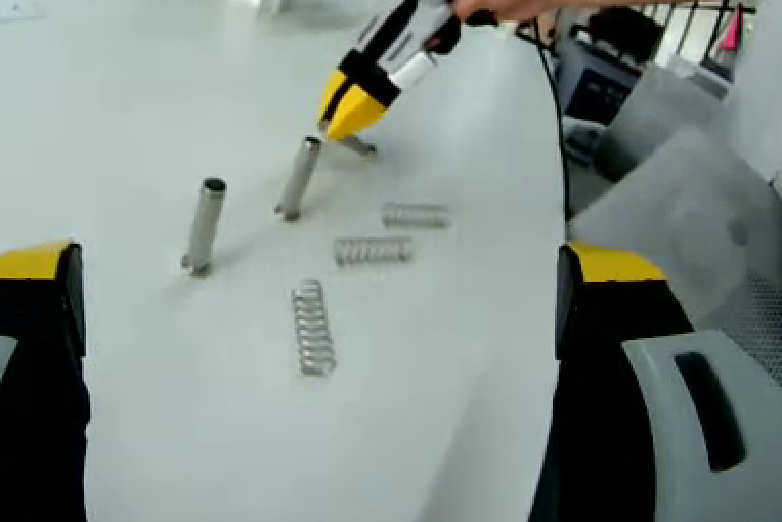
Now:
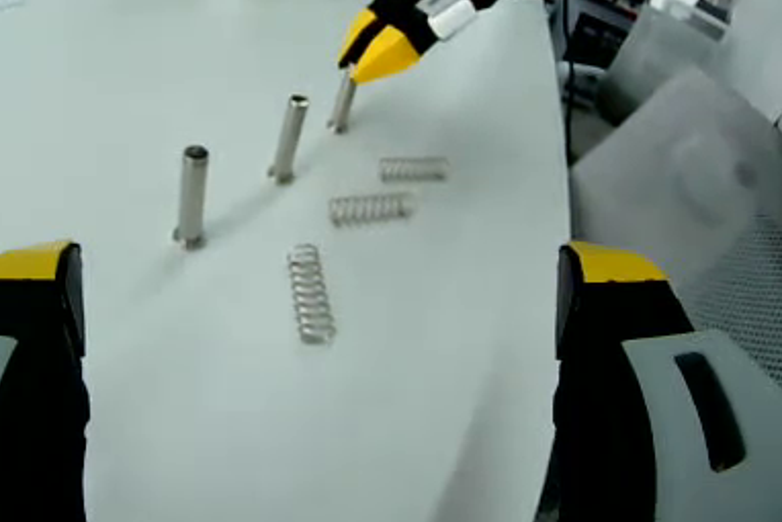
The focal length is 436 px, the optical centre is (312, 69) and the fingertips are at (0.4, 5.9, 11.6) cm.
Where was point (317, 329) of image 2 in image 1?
[318, 362]
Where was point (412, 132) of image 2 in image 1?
[414, 178]
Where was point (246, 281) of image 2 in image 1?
[251, 312]
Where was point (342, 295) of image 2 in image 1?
[344, 331]
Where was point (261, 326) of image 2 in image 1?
[262, 357]
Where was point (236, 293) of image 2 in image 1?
[240, 323]
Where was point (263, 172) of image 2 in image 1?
[271, 209]
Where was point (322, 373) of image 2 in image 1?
[320, 404]
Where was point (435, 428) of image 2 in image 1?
[424, 459]
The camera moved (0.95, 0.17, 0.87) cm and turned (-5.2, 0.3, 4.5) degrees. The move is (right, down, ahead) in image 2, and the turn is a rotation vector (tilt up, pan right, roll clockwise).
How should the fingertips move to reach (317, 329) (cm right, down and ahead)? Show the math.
Same point in image 1: (318, 362)
Lens distortion: too large to triangulate
Estimated depth ≈ 17.4 cm
Right of the camera ≈ 0.3 cm
Down from the camera ≈ 11.9 cm
From the fingertips = (right, down, depth) − fingertips = (0.3, 11.9, 17.4) − (0.4, 5.9, 11.6) = (-0.1, 6.0, 5.8) cm
Is that point where the fingertips would close? no
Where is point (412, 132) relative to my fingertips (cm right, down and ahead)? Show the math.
Same point in image 1: (414, 178)
Lens distortion: small
Without the rotation = (414, 178) rotated by (5.2, -0.3, -4.5) degrees = (416, 129)
Disparity in x = 416 − 412 = 4 px, too small to triangulate
Estimated depth ≈ 36.9 cm
Right of the camera ≈ 8.7 cm
Down from the camera ≈ 5.4 cm
From the fingertips = (right, down, depth) − fingertips = (8.7, 5.4, 36.9) − (0.4, 5.9, 11.6) = (8.3, -0.5, 25.3) cm
Is that point where the fingertips would close? no
